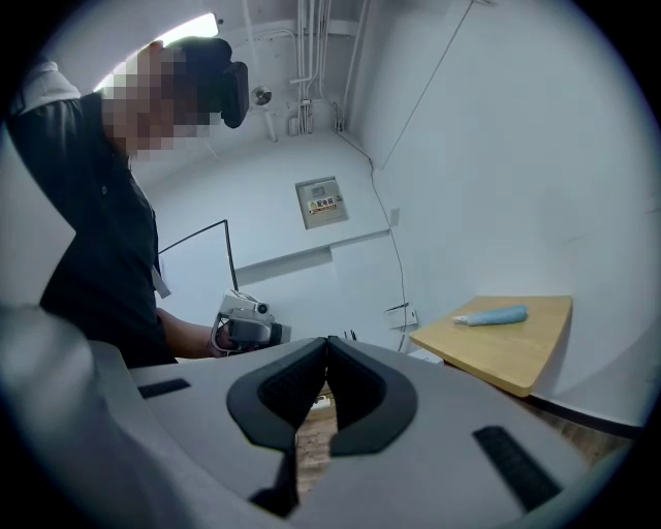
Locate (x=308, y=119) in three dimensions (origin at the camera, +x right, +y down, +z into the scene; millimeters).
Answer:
(-305, -1785, 1541)

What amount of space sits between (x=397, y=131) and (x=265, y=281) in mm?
1906

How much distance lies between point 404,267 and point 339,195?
1.049 metres

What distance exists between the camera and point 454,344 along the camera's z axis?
18.58 inches

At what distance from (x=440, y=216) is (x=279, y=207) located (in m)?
1.491

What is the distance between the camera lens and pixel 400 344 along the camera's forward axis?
4.591ft

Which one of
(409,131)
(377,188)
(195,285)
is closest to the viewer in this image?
(195,285)

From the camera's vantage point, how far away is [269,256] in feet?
4.709

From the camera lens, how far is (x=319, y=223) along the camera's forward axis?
1.585 m

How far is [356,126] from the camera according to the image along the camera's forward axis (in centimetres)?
167.8

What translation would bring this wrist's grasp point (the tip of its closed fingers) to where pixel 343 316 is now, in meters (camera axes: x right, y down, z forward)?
(0.114, 0.497, 1.384)

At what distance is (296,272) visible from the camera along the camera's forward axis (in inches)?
59.83

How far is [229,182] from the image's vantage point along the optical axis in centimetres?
155.3

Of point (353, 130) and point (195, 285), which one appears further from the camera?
point (353, 130)

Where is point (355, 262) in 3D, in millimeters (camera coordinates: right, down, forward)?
(231, 16, 1534)

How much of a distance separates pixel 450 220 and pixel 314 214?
124.4cm

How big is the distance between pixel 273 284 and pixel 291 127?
1950mm

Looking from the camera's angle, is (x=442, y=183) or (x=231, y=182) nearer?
(x=442, y=183)

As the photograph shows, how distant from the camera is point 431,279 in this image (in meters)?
1.280

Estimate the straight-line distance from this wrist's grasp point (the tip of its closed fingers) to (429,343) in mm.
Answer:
696

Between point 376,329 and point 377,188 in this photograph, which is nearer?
point 376,329

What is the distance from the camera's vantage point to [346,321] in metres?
1.484

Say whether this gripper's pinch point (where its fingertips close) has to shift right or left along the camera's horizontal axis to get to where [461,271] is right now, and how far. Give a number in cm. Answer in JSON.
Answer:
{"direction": "right", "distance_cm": 93.7}

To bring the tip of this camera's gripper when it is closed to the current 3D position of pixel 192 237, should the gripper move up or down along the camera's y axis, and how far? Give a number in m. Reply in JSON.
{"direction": "up", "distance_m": 0.236}

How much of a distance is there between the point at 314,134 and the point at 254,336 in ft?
7.919

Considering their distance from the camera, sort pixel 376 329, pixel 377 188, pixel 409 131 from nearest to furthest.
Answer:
pixel 409 131 → pixel 376 329 → pixel 377 188

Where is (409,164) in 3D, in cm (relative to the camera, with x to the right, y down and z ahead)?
(67.3, -84.5, 115.3)
